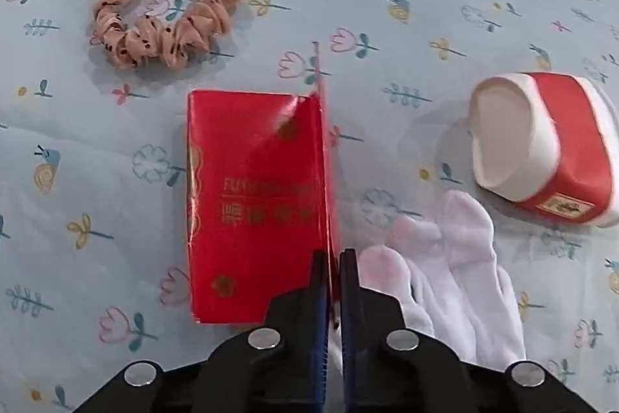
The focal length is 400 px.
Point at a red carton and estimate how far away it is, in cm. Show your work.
Location: (255, 202)
Edge pixels: (187, 207), (326, 207)
Size in the image = 326 − 187 = 139 px
True size ≈ 5.0 cm
Distance = focal length × true size / size in the image = 400 × 5.0 / 139 = 14.4 cm
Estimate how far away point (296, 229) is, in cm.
14.0
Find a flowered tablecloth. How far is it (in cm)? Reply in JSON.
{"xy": [7, 189], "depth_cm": 13.3}
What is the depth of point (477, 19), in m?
0.224
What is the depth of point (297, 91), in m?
0.180
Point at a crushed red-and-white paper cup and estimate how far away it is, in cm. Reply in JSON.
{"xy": [549, 149], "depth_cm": 14.5}
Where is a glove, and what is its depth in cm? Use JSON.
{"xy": [458, 287], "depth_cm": 14.2}
